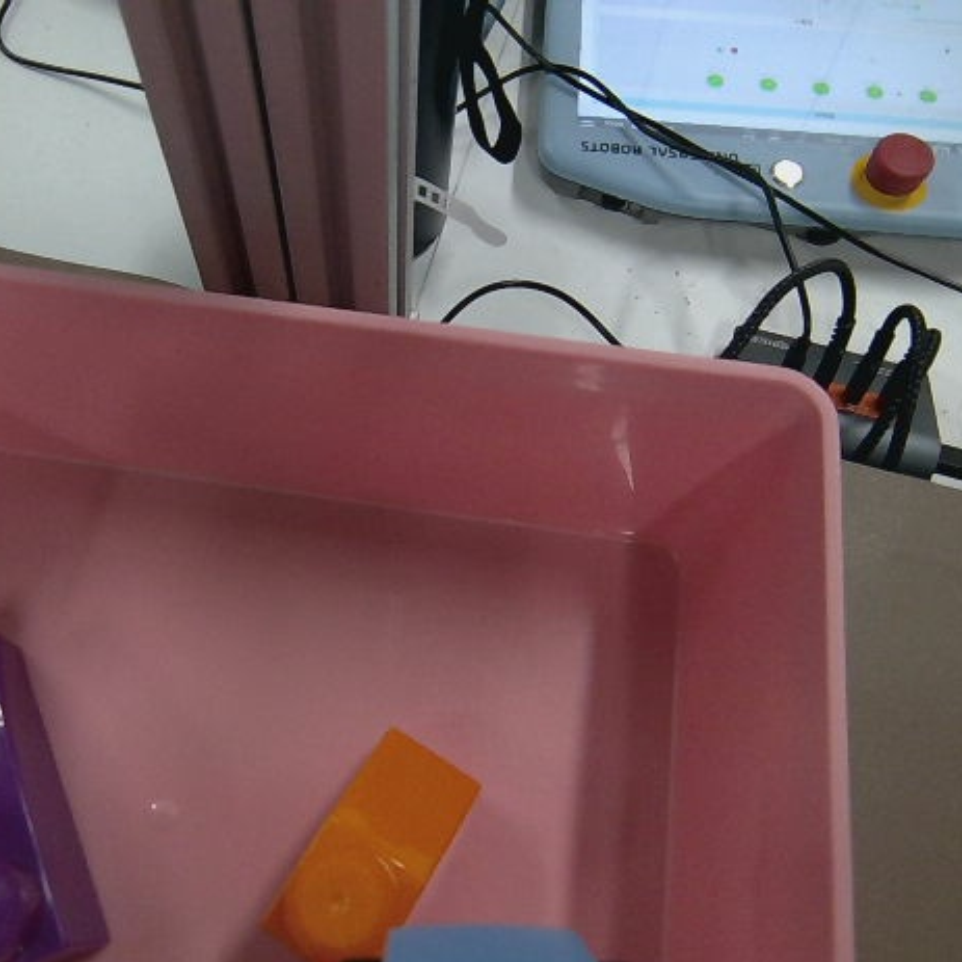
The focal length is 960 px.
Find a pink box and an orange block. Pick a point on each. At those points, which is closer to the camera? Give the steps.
Pink box: at (269, 535), depth ≈ 32.4 cm
Orange block: at (370, 861), depth ≈ 24.8 cm
Depths: 24.8 < 32.4
Closer to the camera: orange block
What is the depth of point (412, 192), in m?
0.26
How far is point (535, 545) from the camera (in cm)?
32.3
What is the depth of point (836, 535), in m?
0.22
